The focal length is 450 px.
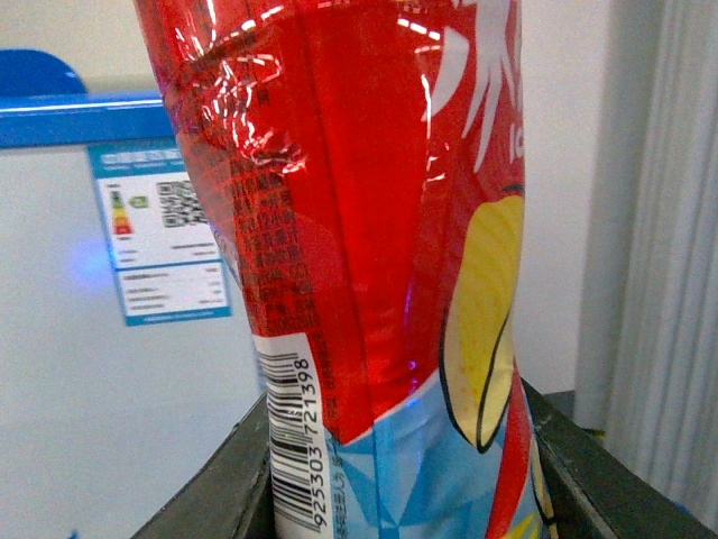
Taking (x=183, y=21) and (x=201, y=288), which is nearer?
(x=183, y=21)

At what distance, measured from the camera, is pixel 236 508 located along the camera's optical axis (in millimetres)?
60

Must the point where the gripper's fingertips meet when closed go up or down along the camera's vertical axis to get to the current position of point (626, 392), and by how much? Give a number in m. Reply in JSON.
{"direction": "down", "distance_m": 0.201}

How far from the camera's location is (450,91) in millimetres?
62

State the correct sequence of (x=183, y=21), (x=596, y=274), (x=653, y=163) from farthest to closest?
(x=596, y=274), (x=653, y=163), (x=183, y=21)

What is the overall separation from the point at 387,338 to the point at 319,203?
21 millimetres

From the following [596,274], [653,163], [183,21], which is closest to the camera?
[183,21]

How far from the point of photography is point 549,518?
7.2cm

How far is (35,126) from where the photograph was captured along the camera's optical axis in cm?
25.3

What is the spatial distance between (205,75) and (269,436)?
0.182ft

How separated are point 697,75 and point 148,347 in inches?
29.95

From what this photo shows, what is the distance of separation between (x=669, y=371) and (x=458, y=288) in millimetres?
866

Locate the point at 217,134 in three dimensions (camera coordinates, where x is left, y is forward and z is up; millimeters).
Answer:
(21, 64, 20)

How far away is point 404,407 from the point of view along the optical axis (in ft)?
0.21

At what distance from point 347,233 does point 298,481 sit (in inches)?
1.51

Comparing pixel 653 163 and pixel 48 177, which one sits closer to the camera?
pixel 48 177

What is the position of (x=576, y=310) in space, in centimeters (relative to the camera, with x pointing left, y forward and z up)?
(-45.4, 93.1, -7.4)

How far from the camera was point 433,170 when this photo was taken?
6.2 cm

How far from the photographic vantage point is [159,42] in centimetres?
6.6

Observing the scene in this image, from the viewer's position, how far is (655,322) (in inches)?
29.06

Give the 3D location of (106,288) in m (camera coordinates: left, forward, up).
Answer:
(0.162, 0.283, -0.008)

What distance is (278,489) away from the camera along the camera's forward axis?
0.07 metres

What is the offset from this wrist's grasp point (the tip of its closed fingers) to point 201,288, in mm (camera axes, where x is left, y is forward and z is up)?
(110, 189, 14)

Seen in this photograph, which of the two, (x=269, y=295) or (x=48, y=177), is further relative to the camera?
(x=48, y=177)

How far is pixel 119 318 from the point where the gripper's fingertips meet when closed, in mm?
251

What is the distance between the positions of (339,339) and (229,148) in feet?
0.10

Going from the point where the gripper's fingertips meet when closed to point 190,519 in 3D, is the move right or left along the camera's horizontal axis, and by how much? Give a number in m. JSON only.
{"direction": "left", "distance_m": 0.030}
